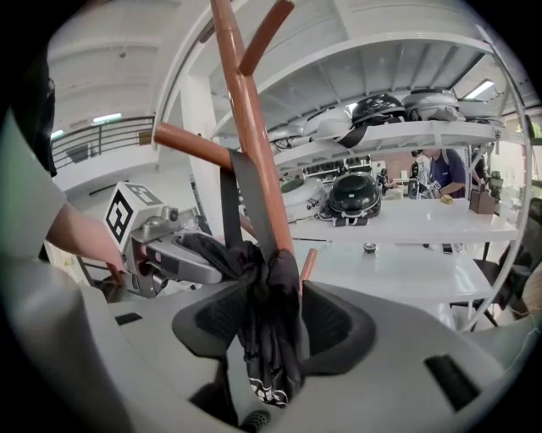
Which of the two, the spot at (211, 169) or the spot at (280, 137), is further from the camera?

the spot at (211, 169)

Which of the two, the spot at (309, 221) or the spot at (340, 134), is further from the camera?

the spot at (309, 221)

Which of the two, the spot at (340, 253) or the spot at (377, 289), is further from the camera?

the spot at (340, 253)

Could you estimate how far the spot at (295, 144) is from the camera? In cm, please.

57.7 centimetres

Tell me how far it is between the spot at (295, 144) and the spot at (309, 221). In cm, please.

49.6 centimetres

